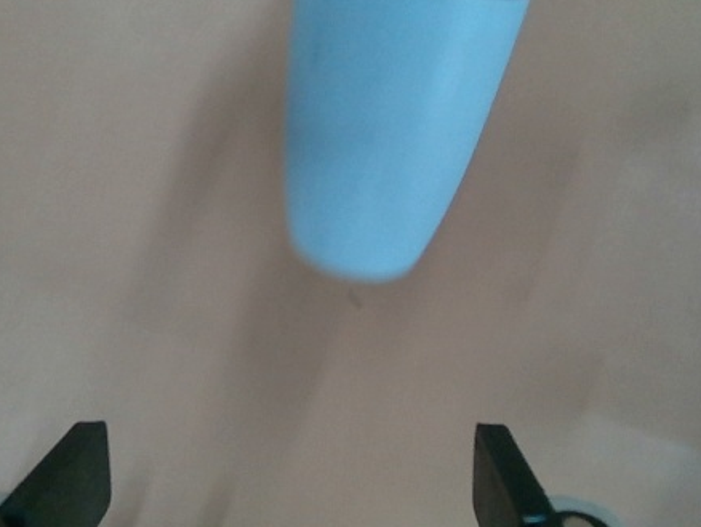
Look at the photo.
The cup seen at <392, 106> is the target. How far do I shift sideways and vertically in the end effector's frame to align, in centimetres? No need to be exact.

3 centimetres right; 10 centimetres up

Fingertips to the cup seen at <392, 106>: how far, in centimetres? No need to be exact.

11 centimetres

